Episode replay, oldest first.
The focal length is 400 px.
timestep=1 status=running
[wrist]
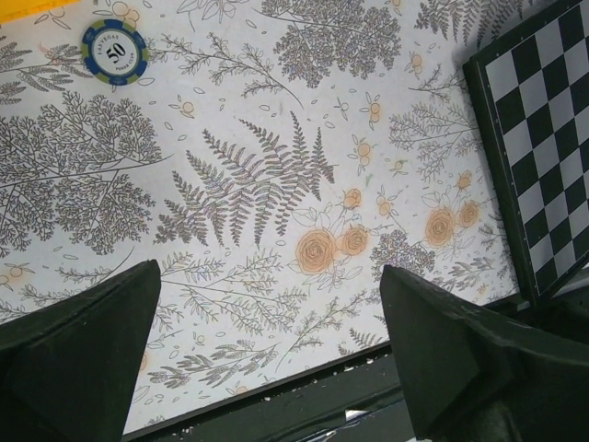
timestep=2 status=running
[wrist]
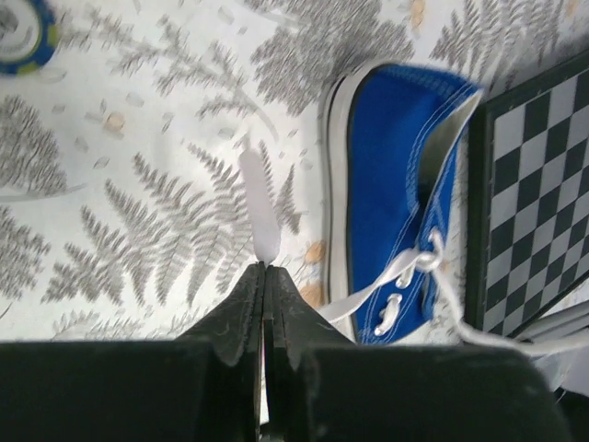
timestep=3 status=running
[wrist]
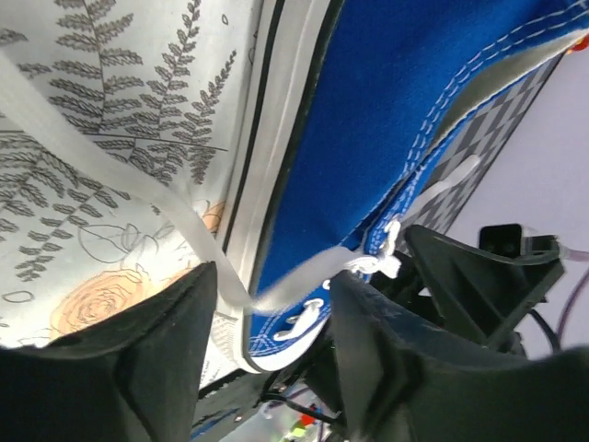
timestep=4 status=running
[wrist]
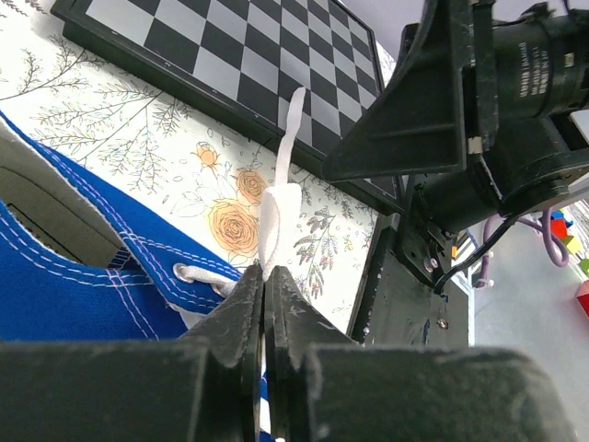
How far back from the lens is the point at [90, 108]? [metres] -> 0.227
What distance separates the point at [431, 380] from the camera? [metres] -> 0.032
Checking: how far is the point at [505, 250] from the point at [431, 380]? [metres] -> 0.584
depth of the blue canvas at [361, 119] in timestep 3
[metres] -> 0.120
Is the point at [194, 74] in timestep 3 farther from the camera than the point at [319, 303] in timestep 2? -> Nope
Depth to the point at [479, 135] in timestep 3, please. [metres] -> 0.370
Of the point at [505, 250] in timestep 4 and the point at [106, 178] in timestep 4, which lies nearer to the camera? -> point at [106, 178] in timestep 4
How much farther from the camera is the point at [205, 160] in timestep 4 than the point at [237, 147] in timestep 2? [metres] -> 0.042
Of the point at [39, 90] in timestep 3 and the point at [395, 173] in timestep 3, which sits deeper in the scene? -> point at [395, 173] in timestep 3
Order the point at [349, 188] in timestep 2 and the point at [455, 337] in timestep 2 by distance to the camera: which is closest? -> point at [349, 188] in timestep 2
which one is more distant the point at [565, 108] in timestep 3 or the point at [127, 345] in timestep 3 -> point at [565, 108] in timestep 3
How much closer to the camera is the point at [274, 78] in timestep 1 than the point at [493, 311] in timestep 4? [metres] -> 0.141
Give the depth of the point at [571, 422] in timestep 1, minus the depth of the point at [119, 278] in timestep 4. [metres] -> -0.077
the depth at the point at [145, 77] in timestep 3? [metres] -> 0.105
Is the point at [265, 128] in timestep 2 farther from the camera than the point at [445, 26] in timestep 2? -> Nope
